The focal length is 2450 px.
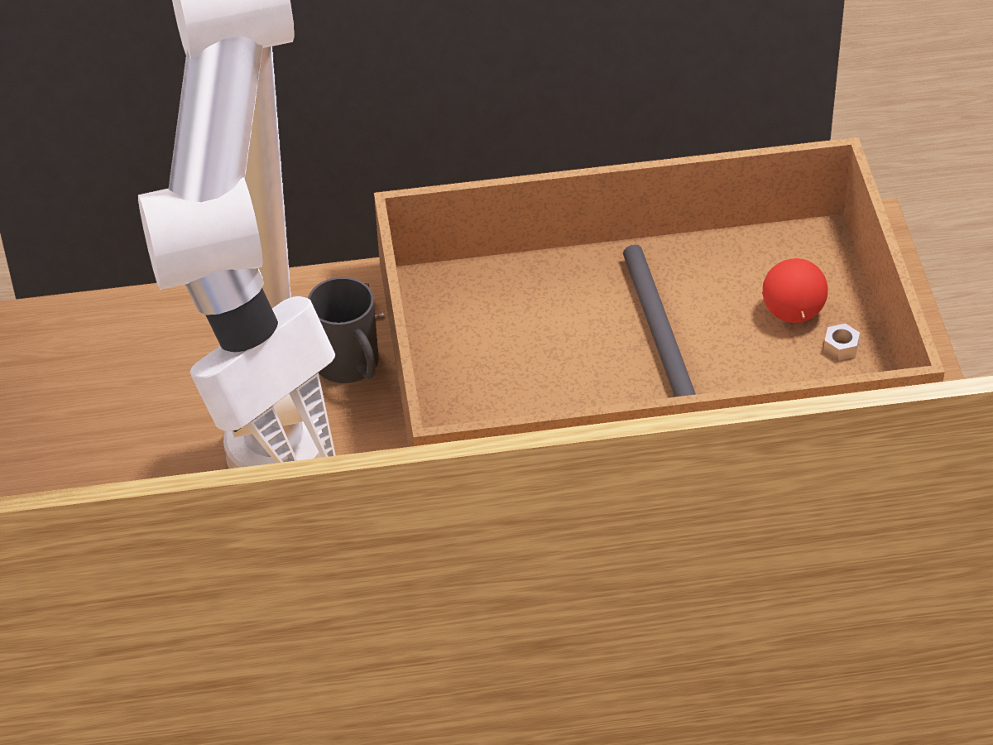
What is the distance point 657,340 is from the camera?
2.926 metres

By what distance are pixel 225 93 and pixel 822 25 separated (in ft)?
4.417

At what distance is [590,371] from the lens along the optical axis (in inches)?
115.02

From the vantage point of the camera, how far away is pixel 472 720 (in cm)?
261.0

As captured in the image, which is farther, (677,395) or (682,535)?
(677,395)

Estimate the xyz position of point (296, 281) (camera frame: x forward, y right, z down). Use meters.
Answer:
(3.043, -0.248, -0.113)

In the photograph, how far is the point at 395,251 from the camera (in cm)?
303.1

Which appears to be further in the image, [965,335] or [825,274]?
[965,335]

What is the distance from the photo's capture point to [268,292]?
2556mm

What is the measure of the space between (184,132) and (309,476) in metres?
0.339

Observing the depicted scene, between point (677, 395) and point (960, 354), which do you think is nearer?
point (677, 395)

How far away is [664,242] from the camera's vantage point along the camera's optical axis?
306.9cm

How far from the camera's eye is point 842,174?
3045 millimetres

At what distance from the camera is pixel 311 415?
2.370 m

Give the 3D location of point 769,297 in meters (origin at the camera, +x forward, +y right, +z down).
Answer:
(2.932, 0.326, -0.090)

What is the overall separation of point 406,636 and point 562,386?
51.8cm

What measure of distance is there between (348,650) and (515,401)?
0.503 meters

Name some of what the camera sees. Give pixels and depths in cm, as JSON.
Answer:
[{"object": "mug", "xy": [347, 328], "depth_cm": 285.6}]
